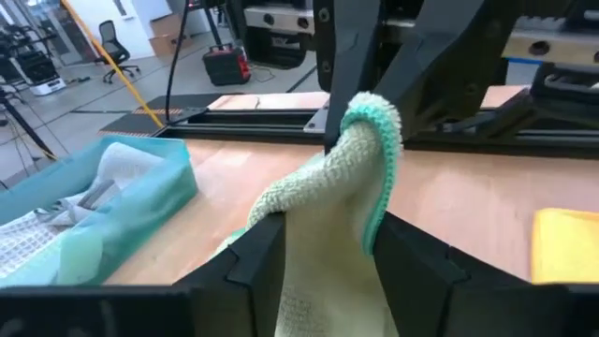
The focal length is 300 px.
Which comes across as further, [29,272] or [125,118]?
[125,118]

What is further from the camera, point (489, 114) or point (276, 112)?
point (276, 112)

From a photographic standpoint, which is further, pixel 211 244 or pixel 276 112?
pixel 276 112

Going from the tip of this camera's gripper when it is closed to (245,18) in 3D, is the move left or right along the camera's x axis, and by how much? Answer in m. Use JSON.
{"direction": "left", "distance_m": 0.040}

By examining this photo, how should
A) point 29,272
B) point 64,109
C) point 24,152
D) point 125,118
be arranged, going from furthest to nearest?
point 64,109 → point 125,118 → point 24,152 → point 29,272

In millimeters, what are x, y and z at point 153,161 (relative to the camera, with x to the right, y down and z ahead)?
(-186, -12, 376)

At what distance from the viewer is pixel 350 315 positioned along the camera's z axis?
0.390 ft

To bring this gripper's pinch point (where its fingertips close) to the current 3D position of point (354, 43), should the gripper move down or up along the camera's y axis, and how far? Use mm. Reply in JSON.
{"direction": "up", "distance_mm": 63}

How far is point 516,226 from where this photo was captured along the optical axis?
0.243 m

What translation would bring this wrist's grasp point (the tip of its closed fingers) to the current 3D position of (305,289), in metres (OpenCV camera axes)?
(-0.009, 0.024, 0.001)

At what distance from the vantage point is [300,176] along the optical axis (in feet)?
0.301

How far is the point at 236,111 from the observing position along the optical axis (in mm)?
544

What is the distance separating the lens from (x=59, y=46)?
4762mm

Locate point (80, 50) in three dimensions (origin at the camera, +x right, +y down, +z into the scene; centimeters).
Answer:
(-366.4, -199.4, 494.0)

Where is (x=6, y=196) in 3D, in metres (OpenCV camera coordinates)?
(-0.354, 0.030, 0.359)

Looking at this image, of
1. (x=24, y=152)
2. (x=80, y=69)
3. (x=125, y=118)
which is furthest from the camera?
(x=80, y=69)

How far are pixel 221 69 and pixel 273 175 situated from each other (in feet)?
11.114

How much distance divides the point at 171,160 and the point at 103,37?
5.673m

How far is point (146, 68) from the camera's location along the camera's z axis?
194.80 inches

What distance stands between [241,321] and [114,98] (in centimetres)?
474.6

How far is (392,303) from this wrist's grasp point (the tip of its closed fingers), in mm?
34

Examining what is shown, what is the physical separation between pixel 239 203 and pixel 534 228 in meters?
0.280

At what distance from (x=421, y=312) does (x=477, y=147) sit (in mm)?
311

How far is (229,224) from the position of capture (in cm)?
32.6

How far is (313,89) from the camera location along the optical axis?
2.870 metres

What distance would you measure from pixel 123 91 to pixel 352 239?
4.956 meters

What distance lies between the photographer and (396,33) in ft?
0.387
